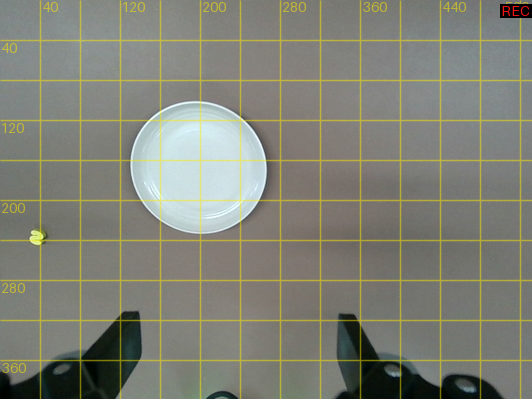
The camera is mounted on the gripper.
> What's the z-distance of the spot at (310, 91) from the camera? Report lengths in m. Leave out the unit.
0.489
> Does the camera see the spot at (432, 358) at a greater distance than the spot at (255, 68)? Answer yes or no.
yes
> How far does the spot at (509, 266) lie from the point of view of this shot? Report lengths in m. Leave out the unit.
0.578
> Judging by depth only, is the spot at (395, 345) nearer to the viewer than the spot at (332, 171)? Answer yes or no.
no
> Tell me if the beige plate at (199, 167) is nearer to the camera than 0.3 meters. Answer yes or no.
no
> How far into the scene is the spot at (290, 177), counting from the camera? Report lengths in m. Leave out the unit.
0.525
